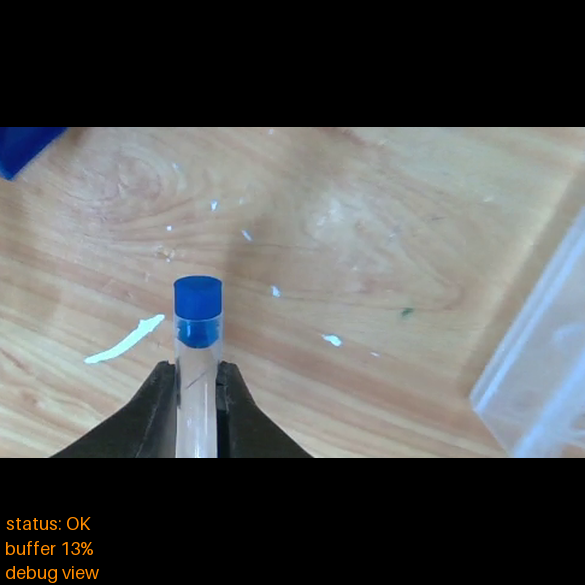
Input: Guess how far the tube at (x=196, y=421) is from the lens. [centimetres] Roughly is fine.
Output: Around 14cm.
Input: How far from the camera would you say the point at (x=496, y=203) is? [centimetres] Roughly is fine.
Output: The camera is 17cm from the point at (x=496, y=203).
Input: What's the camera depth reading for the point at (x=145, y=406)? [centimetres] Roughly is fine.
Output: Approximately 10cm.
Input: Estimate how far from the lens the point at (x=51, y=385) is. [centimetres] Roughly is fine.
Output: It's 18cm away.
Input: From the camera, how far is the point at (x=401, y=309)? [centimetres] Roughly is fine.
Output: That's 18cm.
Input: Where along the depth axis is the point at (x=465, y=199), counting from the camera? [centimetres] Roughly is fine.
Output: I'd say 17cm.
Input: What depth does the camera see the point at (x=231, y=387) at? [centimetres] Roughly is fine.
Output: 12cm or so.
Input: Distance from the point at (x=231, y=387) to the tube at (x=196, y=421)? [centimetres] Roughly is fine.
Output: Close to 3cm.
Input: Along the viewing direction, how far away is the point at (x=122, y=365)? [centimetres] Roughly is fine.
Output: Estimated at 18cm.
